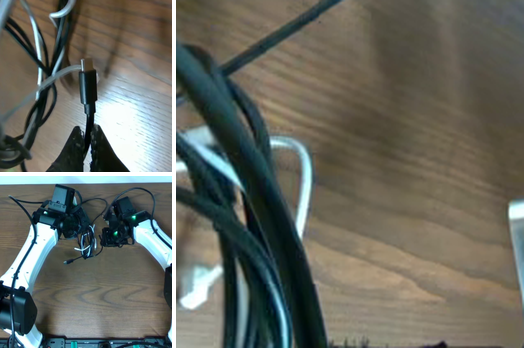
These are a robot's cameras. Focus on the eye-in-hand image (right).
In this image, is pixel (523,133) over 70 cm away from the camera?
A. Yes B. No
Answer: B
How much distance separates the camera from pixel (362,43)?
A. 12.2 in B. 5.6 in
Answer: A
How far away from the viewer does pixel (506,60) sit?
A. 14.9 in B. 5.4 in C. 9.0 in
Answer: A
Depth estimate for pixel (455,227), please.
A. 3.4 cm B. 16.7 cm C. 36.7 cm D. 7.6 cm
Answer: C
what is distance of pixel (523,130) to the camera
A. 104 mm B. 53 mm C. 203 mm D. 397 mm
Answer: D
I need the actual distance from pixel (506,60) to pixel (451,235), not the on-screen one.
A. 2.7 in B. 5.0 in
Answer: B
